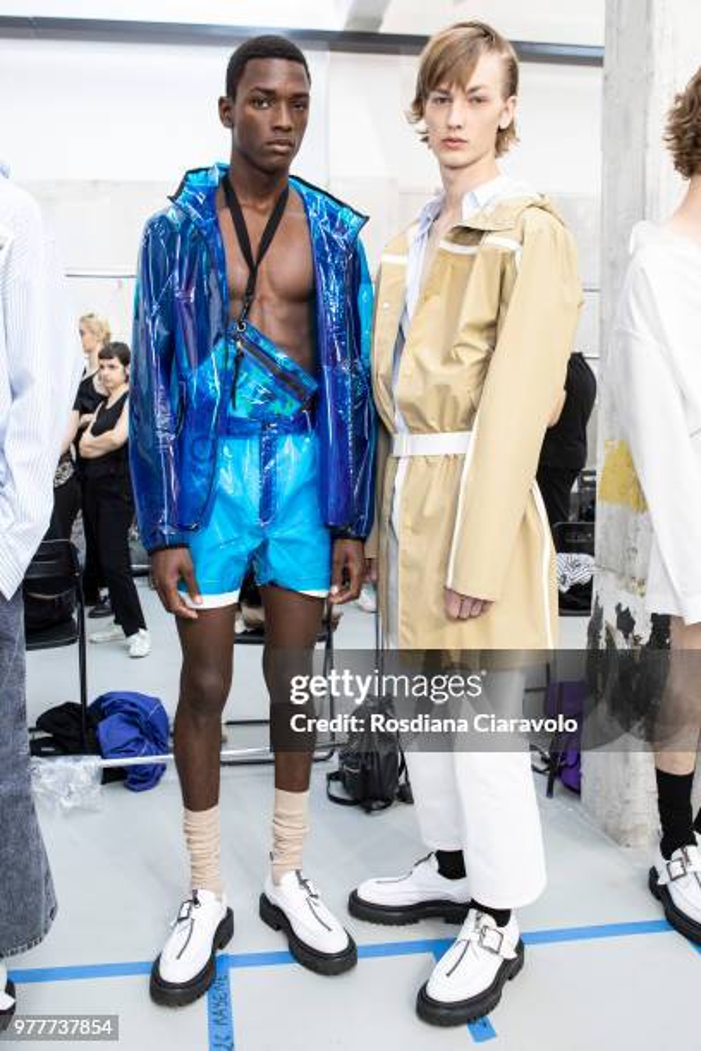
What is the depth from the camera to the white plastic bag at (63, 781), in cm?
284.0
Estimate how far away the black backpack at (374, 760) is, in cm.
281.2
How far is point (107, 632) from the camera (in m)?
5.07
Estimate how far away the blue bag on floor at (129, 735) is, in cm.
304.3
